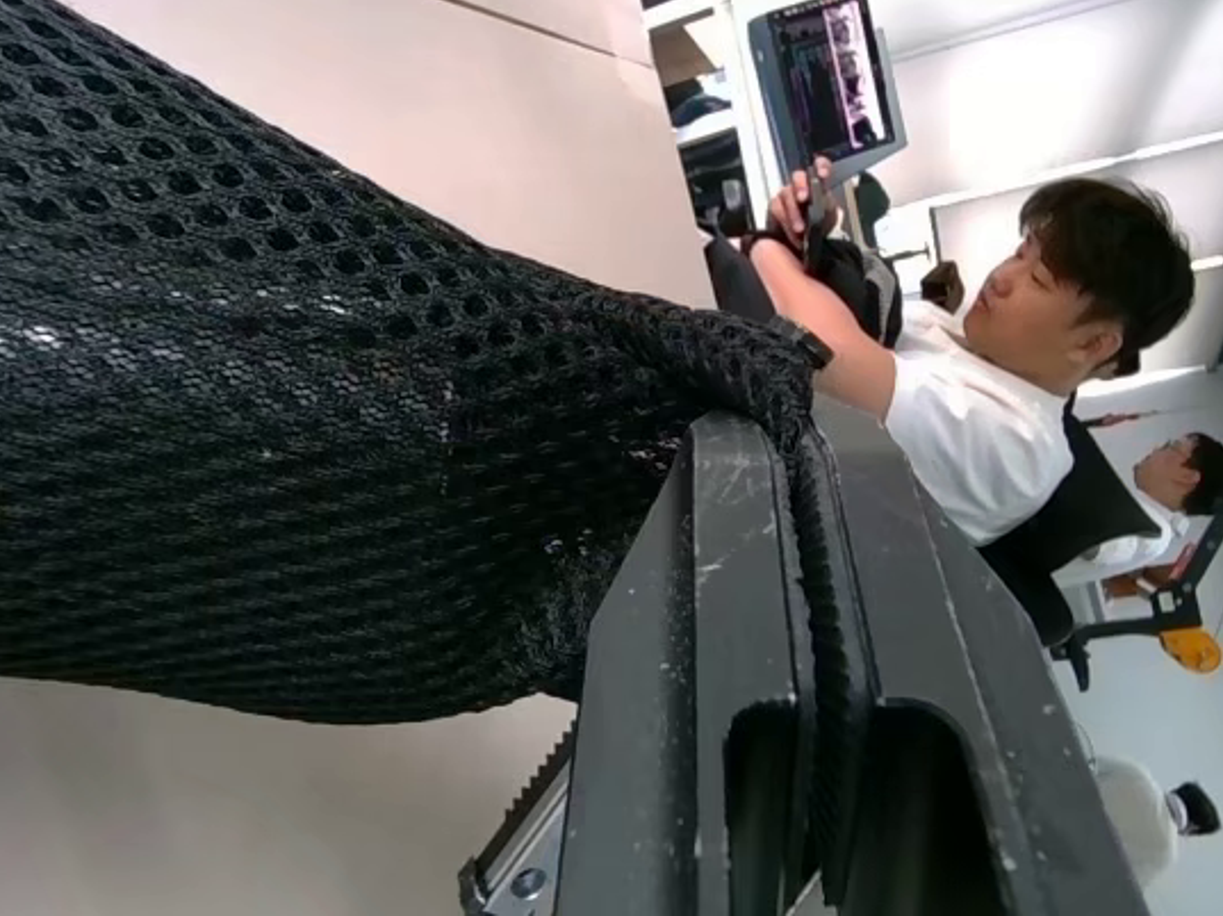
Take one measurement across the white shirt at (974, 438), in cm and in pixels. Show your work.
Physical size ≈ 20.8 cm
Edges: (896, 380), (1049, 494)
Size in the image = √((1049 - 896)² + (494 - 380)²) = 191 px
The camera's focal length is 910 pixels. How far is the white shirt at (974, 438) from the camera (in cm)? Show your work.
Distance from the camera = focal length × physical size / size in the image = 910 × 20.8 / 191 = 99.1 cm
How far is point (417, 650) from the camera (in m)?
0.101
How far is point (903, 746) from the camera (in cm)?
5.7
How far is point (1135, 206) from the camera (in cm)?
92.8
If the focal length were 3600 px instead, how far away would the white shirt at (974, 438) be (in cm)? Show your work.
Distance from the camera = focal length × physical size / size in the image = 3600 × 20.8 / 191 = 392.0 cm
